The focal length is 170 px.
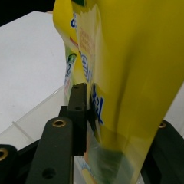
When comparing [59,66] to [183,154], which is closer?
[183,154]

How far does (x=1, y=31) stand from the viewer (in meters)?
0.528

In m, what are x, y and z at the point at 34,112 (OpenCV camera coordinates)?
(-0.089, 0.033, 0.255)

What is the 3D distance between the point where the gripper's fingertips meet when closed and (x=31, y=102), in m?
0.192

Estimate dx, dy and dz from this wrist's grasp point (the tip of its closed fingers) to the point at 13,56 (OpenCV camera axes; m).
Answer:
(-0.197, -0.094, 0.286)

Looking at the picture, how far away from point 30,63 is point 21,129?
0.174m

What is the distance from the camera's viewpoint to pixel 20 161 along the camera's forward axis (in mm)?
65

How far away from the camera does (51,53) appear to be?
0.379 meters

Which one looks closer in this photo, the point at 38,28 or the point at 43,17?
the point at 38,28

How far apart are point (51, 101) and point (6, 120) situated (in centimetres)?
7.4

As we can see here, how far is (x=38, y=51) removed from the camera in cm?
40.1

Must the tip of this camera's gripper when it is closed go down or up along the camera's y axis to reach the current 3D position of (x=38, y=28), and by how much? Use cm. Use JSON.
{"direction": "up", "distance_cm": 20.3}

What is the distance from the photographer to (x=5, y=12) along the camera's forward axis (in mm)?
849

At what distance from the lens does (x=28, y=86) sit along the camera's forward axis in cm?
30.6

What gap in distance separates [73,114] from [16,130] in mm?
191

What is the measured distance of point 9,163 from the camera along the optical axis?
5.6cm

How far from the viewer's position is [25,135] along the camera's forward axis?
22.8 centimetres

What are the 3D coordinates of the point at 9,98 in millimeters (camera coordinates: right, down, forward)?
(-146, 12, 288)

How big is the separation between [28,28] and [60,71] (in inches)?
10.94

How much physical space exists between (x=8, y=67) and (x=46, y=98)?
155 millimetres

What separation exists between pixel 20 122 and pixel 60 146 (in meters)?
0.211

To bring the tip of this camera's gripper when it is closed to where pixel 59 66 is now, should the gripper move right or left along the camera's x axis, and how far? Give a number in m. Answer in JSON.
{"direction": "left", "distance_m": 0.071}

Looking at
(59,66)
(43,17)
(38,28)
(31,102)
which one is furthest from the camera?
(43,17)

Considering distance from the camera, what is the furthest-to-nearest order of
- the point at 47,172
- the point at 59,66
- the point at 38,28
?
1. the point at 38,28
2. the point at 59,66
3. the point at 47,172

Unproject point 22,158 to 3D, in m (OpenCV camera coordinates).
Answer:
(-0.028, 0.027, 0.065)

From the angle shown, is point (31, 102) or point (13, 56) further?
point (13, 56)

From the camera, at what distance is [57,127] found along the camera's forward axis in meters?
0.071
